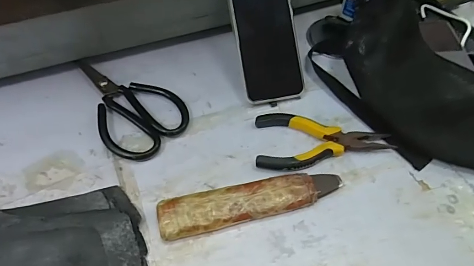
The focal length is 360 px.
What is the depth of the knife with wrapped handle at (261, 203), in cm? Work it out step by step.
Edges: (158, 222), (342, 181)
Actual size across the line of sight ≈ 19.2 cm
Size in the image = √((342 − 158)² + (222 − 181)²) = 189 px
Distance = focal length × actual size ÷ size in the image = 360 × 19.2 ÷ 189 = 36.6 cm
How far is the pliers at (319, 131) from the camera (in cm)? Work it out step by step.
Edges: (255, 119), (396, 147)
Actual size across the line of sight ≈ 16.4 cm
Size in the image = √((396 − 255)² + (147 − 119)²) = 144 px
Distance = focal length × actual size ÷ size in the image = 360 × 16.4 ÷ 144 = 41.0 cm
